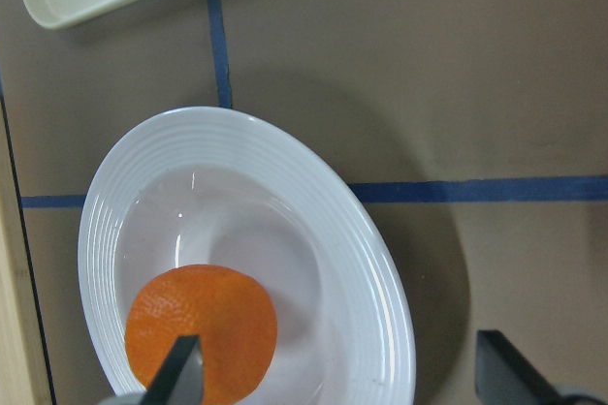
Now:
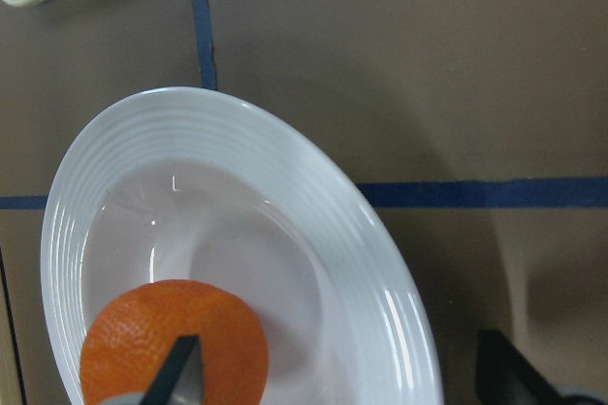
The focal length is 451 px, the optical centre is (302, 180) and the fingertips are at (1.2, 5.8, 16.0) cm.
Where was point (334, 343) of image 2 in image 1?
[332, 313]
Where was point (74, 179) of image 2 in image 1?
[110, 182]
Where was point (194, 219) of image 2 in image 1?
[213, 213]
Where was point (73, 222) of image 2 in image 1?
[108, 218]
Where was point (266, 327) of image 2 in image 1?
[275, 301]
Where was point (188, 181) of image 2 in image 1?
[209, 182]
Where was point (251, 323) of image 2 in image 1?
[264, 298]
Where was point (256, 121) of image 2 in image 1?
[270, 136]
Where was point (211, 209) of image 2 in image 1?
[228, 205]
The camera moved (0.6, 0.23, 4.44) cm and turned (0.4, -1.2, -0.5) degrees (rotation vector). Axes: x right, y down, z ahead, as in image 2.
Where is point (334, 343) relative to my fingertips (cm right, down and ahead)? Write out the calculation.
Same point in image 1: (332, 313)
Lens distortion: small
Corrected for the turn = (332, 313) rotated by (-0.4, 1.2, 0.5) degrees = (340, 317)
Parallax in y = 317 - 343 = -26 px
Pixels from centre = 317 - 180 = 137 px
Depth = (focal length × move down - pixels from centre × move ahead) / parallax = (451 × 0.23 - 137 × 4.44) / (-26) = (103.73 - 608.28) / (-26) = -504.55 / (-26) = 19.4 cm
Right of the camera = (x - centre x) × depth / focal length = (334 - 302) × 19.4 / 451 = 1.4 cm
Down from the camera = (y - centre y) × depth / focal length = (343 - 180) × 19.4 / 451 = 7.0 cm
Offset = (right, down, depth) - fingertips = (1.4, 7.0, 19.4) - (1.2, 5.8, 16.0) = (0.2, 1.2, 3.4) cm
Between the fingers? no
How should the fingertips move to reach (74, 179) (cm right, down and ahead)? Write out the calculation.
Same point in image 1: (110, 182)
Lens distortion: small
Corrected for the turn = (110, 182) rotated by (-0.4, 1.2, 0.5) degrees = (121, 183)
Parallax in x = 121 - 74 = 47 px
Pixels from centre = 121 - 302 = -181 px
Depth = (focal length × move right - pixels from centre × move ahead) / parallax = (451 × 0.6 - (-181) × 4.44) / 47 = (270.6 - (-803.64)) / 47 = 1074.24 / 47 = 22.9 cm
Right of the camera = (x - centre x) × depth / focal length = (74 - 302) × 22.9 / 451 = -11.6 cm
Down from the camera = (y - centre y) × depth / focal length = (179 - 180) × 22.9 / 451 = -0.1 cm
Offset = (right, down, depth) - fingertips = (-11.6, -0.1, 22.9) - (1.2, 5.8, 16.0) = (-12.8, -5.9, 6.9) cm
Between the fingers? no
